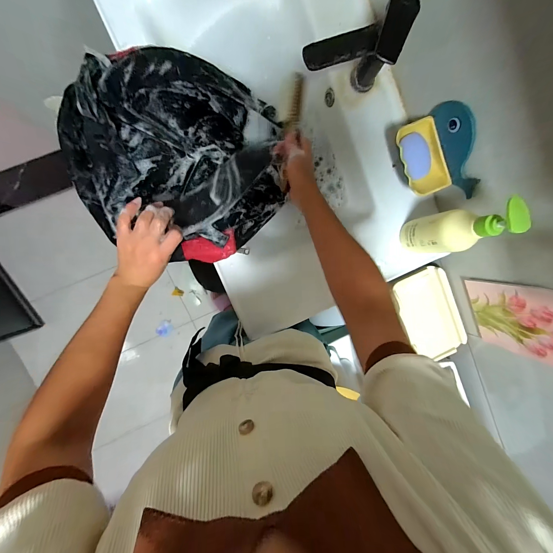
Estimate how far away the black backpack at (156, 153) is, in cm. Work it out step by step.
Edges: (58, 138), (280, 138)
Physical size ≈ 41.4 cm
Size in pixels = 280 - 58 = 222 px
Focal length ≈ 250 px
Depth = focal length × physical size / size in pixels = 250 × 41.4 / 222 = 46.6 cm
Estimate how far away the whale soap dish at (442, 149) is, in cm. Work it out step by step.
Edges: (438, 104), (438, 191)
Physical size ≈ 15.3 cm
Size in pixels = 191 - 104 = 87 px
Depth = focal length × physical size / size in pixels = 250 × 15.3 / 87 = 44.0 cm
